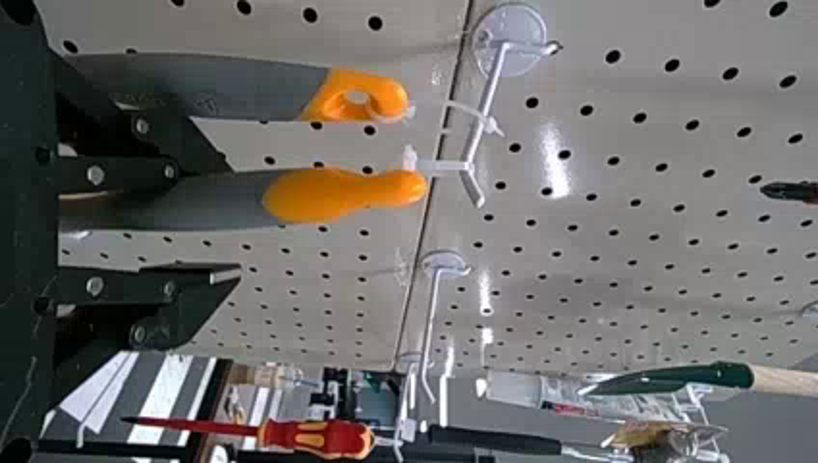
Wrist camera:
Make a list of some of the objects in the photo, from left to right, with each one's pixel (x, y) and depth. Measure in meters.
orange and gray handle tool: [325, 438]; 0.382 m
white metal pegboard hook: [438, 265]; 0.318 m
white metal pegboard hook: [508, 41]; 0.190 m

